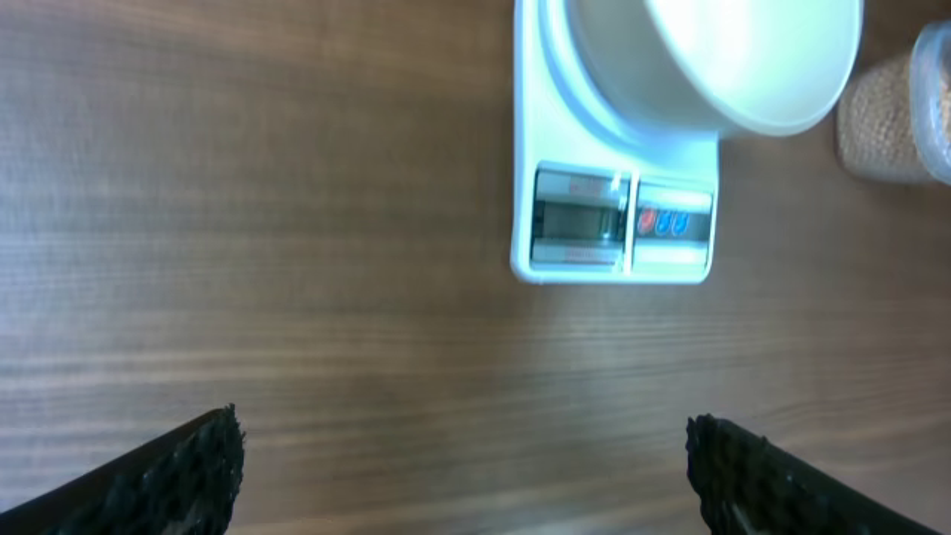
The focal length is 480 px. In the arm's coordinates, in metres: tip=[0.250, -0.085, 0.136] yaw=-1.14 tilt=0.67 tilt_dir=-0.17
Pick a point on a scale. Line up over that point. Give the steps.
Scale: at (617, 223)
Spot straight below the gripper: (345, 360)
Error right in the image ≈ 0.152 m
Error up in the image ≈ 0.077 m
Image right, in the arm's axes = (cos(yaw), sin(yaw)) = (cos(-1.14), sin(-1.14)) = (0.418, -0.909)
Image up, in the arm's axes = (-sin(yaw), cos(yaw)) = (0.909, 0.418)
Move = error right × image right + error up × image up = 0.152 × (0.418, -0.909) + 0.077 × (0.909, 0.418) = (0.134, -0.106) m
New position = tip + move = (0.250, -0.085) + (0.134, -0.106) = (0.384, -0.191) m
Distance to move = √(0.134² + (-0.106)²) = 0.171 m
Lined up before moving (within 0.02 m)? 0.171 ≥ 0.02, so no
